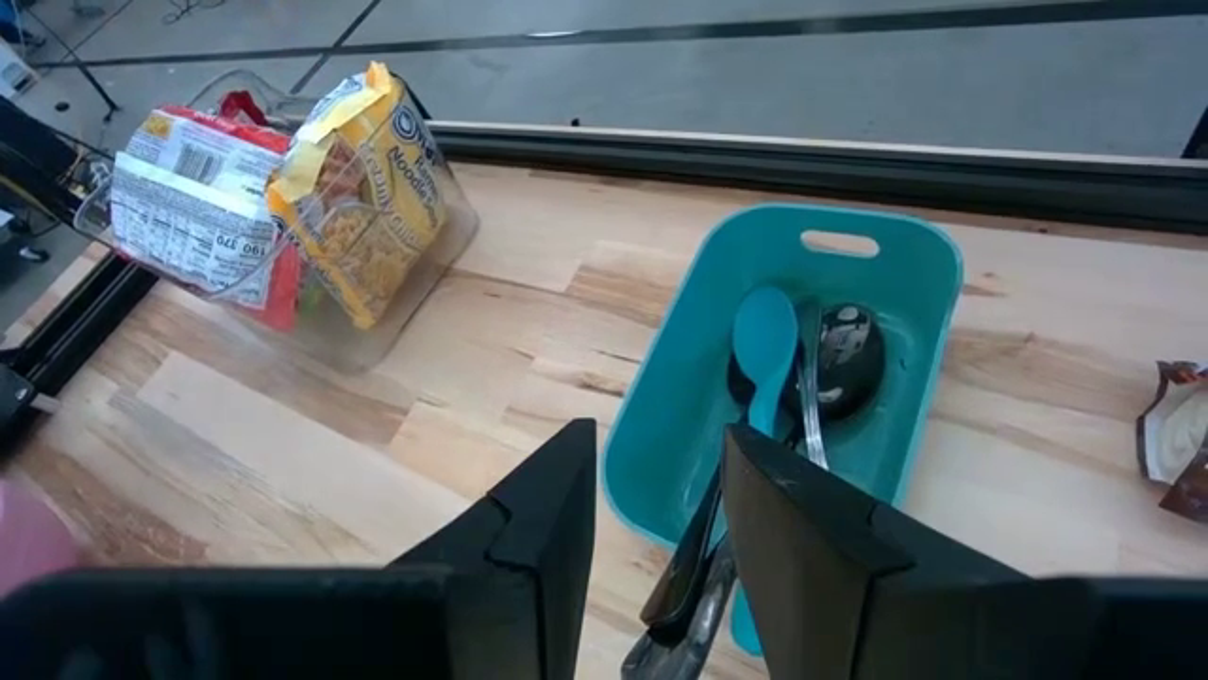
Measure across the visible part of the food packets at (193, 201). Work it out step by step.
True span ≈ 10.3 cm
Edges: (175, 281), (214, 115)
Span in pixels = sqrt((214 - 175)^2 + (281 - 115)^2) = 171 px
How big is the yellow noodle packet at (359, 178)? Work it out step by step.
True span ≈ 10.6 cm
Edges: (309, 111), (418, 258)
Span in pixels = sqrt((418 - 309)^2 + (258 - 111)^2) = 183 px
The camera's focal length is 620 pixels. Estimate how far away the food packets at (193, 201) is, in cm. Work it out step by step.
Distance = focal length * true span / span in pixels = 620 * 10.3 / 171 = 37.3 cm
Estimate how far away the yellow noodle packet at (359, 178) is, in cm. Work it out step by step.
Distance = focal length * true span / span in pixels = 620 * 10.6 / 183 = 35.9 cm
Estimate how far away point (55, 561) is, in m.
0.356
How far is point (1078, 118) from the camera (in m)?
1.292
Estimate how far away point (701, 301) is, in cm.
27.9
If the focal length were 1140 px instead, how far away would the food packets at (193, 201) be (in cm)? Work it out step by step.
Distance = focal length * true span / span in pixels = 1140 * 10.3 / 171 = 68.7 cm
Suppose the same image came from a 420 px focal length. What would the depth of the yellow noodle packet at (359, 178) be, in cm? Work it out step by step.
Distance = focal length * true span / span in pixels = 420 * 10.6 / 183 = 24.3 cm
